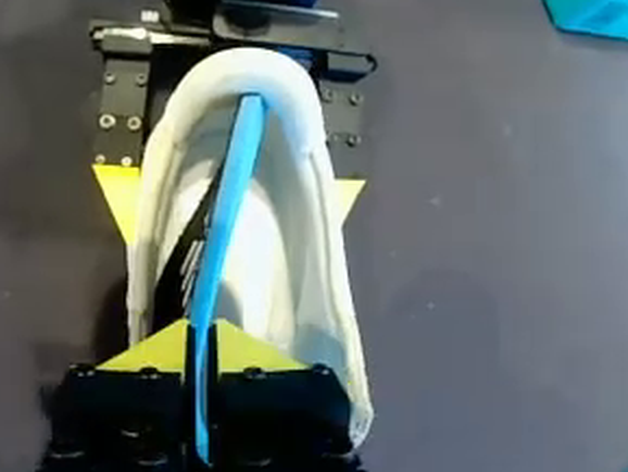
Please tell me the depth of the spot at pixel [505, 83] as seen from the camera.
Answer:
301 millimetres.
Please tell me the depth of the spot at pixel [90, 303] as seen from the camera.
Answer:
209 millimetres.
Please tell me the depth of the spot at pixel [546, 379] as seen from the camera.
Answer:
289 millimetres.
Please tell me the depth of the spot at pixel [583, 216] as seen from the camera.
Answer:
312 millimetres.
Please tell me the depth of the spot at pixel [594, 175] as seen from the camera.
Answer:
321 millimetres.
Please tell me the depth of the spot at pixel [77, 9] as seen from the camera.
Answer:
217 millimetres.
